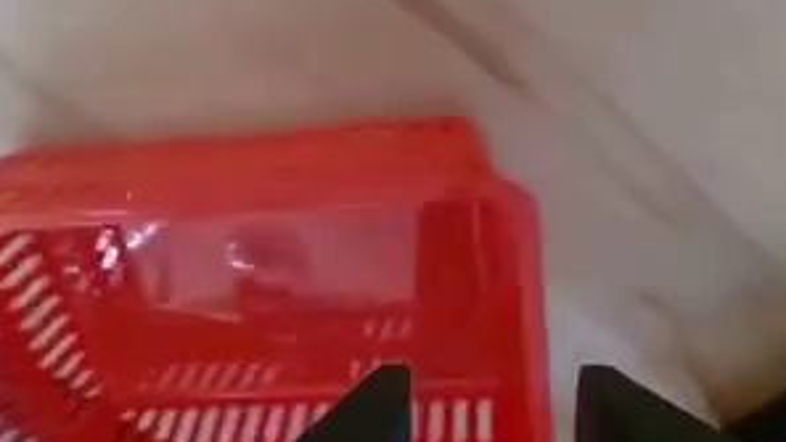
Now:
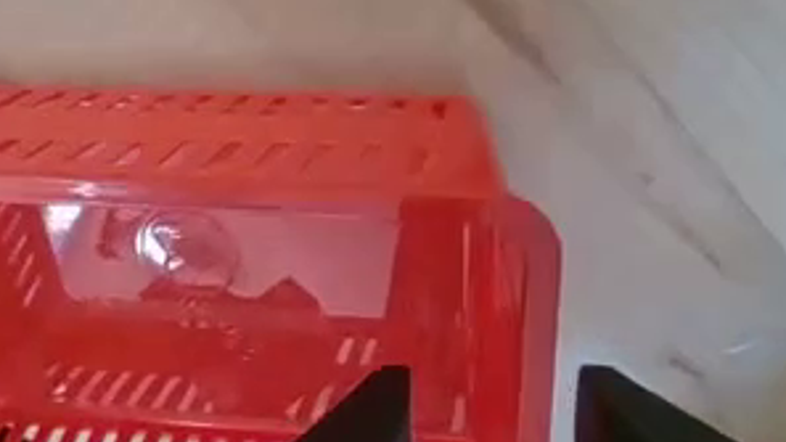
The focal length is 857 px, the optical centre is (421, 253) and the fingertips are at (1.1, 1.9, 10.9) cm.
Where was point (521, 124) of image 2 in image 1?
[510, 133]
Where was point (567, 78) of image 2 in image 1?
[541, 96]
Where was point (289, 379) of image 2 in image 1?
[346, 353]
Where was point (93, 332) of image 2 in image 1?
[190, 330]
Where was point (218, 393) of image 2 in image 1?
[291, 369]
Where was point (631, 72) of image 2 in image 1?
[588, 88]
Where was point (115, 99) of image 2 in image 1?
[201, 147]
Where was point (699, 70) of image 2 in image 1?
[636, 81]
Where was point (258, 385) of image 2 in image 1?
[321, 359]
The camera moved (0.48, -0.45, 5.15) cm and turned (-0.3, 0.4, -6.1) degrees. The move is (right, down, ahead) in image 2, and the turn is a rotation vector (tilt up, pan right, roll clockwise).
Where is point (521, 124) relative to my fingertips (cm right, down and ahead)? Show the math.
Match in image 1: (510, 133)
Lens distortion: small
Without the rotation = (510, 133) rotated by (0.3, -0.4, 6.1) degrees = (517, 138)
Disparity in y = 138 - 124 = 14 px
Pixels from centre = 138 - 253 = -115 px
Depth = (focal length * move down - pixels from centre * move ahead) / disparity = (857 * (-0.45) - (-115) * 5.15) / 14 = (-385.65 - (-592.25)) / 14 = 206.6 / 14 = 14.8 cm
Right of the camera = (x - centre x) * depth / focal length = (521 - 421) * 14.8 / 857 = 1.7 cm
Down from the camera = (y - centre y) * depth / focal length = (124 - 253) * 14.8 / 857 = -2.2 cm
Offset = (right, down, depth) - fingertips = (1.7, -2.2, 14.8) - (1.1, 1.9, 10.9) = (0.6, -4.1, 3.9) cm
Between the fingers? no
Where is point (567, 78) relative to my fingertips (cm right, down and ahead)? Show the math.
Match in image 1: (541, 96)
Lens distortion: small
Without the rotation = (541, 96) rotated by (0.3, -0.4, 6.1) degrees = (551, 105)
Disparity in y = 105 - 78 = 27 px
Pixels from centre = 105 - 253 = -148 px
Depth = (focal length * move down - pixels from centre * move ahead) / disparity = (857 * (-0.45) - (-148) * 5.15) / 27 = (-385.65 - (-762.2)) / 27 = 376.55 / 27 = 13.9 cm
Right of the camera = (x - centre x) * depth / focal length = (567 - 421) * 13.9 / 857 = 2.4 cm
Down from the camera = (y - centre y) * depth / focal length = (78 - 253) * 13.9 / 857 = -2.8 cm
Offset = (right, down, depth) - fingertips = (2.4, -2.8, 13.9) - (1.1, 1.9, 10.9) = (1.3, -4.7, 3.0) cm
Between the fingers? no
